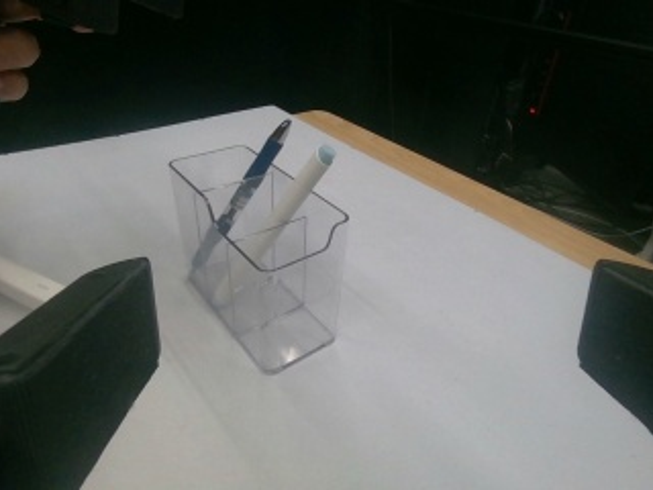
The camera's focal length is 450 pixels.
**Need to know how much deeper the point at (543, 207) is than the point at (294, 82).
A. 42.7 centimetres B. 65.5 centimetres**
B.

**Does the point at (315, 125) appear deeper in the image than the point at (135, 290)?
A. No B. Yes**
B.

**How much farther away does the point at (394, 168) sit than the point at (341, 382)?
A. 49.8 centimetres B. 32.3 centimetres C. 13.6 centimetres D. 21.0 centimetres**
B.

